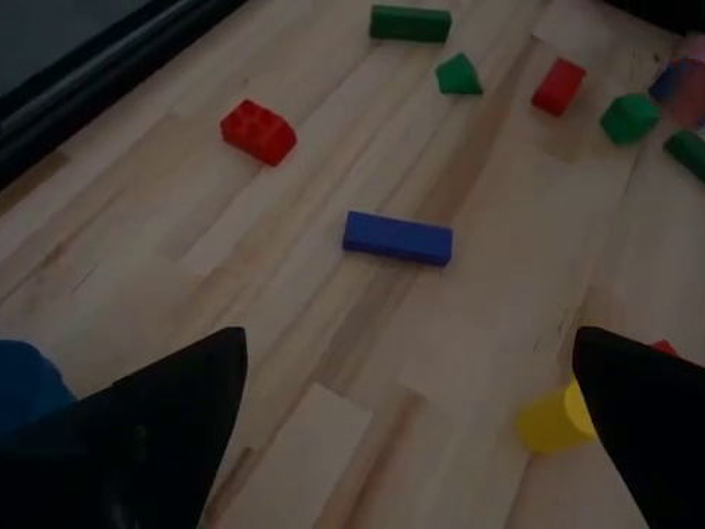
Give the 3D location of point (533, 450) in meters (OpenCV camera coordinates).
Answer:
(0.110, 0.112, 0.281)

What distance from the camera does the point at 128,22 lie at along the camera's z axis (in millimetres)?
1697

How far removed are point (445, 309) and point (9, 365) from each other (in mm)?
244

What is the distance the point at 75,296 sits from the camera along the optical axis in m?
0.30

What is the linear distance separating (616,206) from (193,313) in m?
0.34

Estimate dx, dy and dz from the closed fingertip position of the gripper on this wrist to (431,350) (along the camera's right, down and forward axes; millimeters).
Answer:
(37, 36, 198)

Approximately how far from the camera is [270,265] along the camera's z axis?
0.33m

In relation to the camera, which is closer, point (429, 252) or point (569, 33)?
point (429, 252)

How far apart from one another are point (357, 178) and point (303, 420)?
7.29 inches

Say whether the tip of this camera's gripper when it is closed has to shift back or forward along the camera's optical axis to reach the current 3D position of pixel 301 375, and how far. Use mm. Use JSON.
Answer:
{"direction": "forward", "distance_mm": 182}

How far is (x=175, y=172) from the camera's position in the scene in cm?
35.5

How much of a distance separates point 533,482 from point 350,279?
0.552 ft

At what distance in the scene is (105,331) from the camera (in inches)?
11.51

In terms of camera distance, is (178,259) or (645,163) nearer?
(178,259)

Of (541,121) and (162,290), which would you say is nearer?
(162,290)

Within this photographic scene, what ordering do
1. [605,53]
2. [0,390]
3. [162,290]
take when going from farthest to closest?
[605,53]
[162,290]
[0,390]

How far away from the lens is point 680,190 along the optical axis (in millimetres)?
400

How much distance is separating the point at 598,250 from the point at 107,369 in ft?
1.15

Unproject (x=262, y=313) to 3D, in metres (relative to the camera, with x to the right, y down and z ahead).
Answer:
(-0.058, 0.032, 0.308)

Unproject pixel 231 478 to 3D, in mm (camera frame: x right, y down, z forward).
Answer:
(-66, 116, 260)

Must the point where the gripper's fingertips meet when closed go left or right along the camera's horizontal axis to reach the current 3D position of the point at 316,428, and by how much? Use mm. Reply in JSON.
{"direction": "left", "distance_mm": 35}

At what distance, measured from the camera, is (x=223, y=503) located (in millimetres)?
253

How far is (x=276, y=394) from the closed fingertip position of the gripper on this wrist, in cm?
19.4

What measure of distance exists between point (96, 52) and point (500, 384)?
5.921 feet

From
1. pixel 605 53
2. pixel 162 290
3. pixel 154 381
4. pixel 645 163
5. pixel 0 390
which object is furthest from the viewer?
pixel 605 53

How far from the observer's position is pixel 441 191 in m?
0.37

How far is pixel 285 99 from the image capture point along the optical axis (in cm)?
40.3
